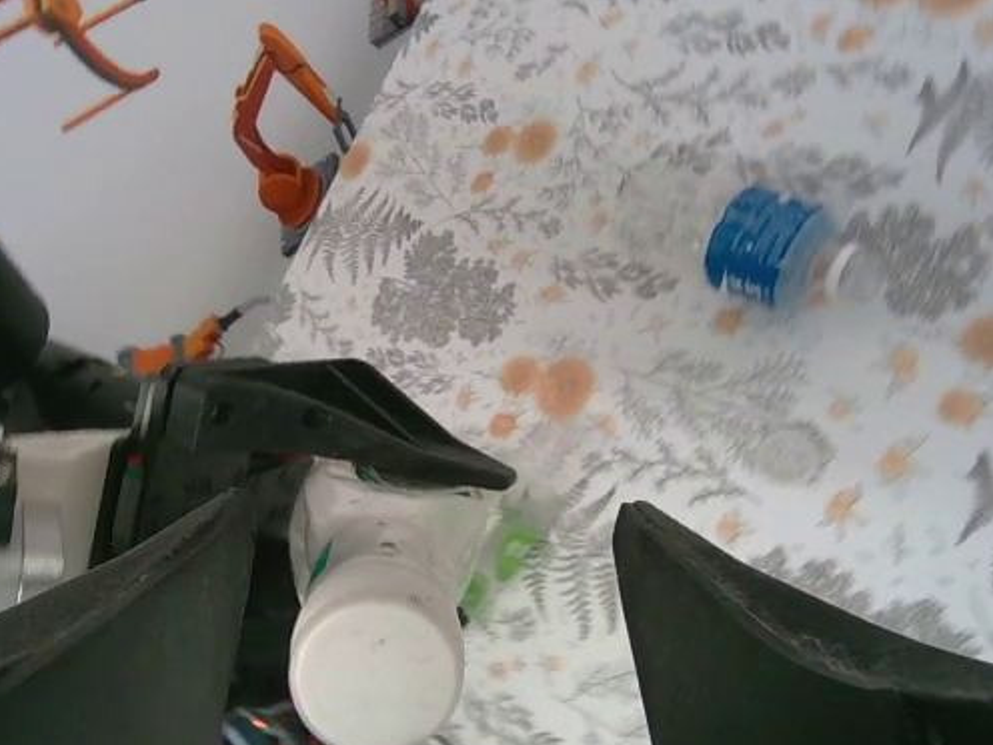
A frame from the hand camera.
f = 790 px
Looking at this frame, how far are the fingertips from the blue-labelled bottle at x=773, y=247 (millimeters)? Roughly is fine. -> 356
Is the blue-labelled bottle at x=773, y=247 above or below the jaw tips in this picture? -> above
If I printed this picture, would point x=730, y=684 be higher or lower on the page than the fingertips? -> lower
